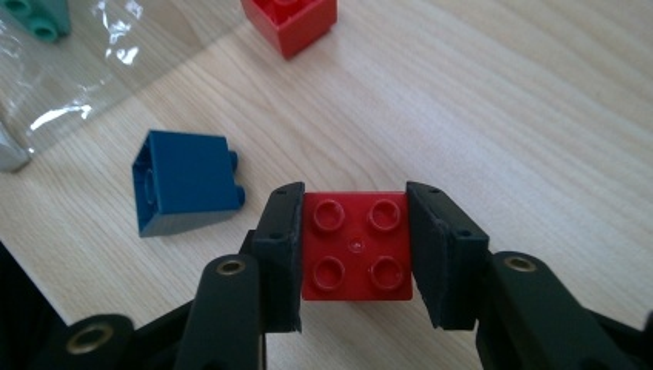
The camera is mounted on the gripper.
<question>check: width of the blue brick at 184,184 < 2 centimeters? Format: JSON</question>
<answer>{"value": false}</answer>
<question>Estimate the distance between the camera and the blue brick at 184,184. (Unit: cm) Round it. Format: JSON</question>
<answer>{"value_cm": 12}</answer>
